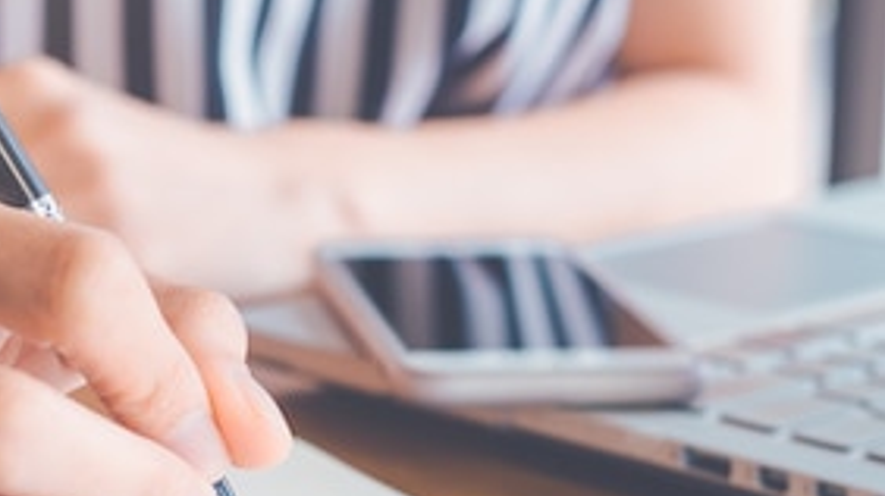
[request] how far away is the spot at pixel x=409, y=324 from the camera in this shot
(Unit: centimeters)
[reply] It's 103 cm away.
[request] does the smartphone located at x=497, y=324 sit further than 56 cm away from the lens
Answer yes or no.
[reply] yes
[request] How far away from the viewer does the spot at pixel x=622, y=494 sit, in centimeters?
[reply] Somewhere near 95 cm.
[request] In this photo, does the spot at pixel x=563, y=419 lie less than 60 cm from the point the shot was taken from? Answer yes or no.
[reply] no
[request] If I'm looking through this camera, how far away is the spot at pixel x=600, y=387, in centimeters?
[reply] 97 cm, roughly.
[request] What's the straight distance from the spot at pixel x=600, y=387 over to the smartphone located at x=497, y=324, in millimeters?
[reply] Close to 62 mm.
